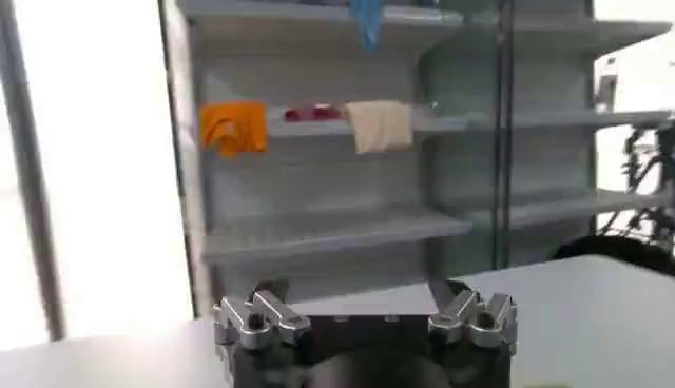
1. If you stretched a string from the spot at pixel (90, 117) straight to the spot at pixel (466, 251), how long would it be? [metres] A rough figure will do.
1.58 metres
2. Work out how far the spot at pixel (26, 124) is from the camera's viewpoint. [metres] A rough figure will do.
1.36 metres
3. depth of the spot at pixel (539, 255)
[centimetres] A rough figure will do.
172 centimetres
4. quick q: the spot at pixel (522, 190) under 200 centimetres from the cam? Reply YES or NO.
YES
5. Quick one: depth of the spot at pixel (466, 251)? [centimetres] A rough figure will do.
130 centimetres
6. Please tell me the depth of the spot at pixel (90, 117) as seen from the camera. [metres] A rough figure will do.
1.40 metres
